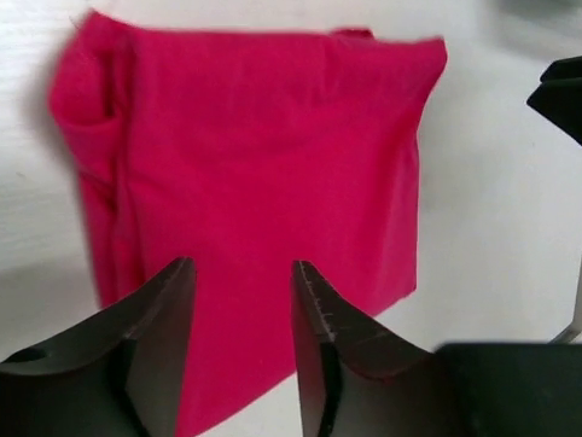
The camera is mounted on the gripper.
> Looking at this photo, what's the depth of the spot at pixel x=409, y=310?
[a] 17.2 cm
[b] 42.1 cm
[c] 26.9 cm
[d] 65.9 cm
[b] 42.1 cm
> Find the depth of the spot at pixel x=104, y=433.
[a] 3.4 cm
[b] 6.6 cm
[b] 6.6 cm
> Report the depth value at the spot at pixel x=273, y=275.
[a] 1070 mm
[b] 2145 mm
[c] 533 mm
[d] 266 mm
[d] 266 mm
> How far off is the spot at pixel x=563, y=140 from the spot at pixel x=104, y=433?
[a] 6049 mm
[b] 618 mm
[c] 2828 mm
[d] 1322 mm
[b] 618 mm
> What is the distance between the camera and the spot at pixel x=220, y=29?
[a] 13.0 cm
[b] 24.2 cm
[b] 24.2 cm
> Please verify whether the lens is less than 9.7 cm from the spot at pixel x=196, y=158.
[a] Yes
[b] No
[b] No
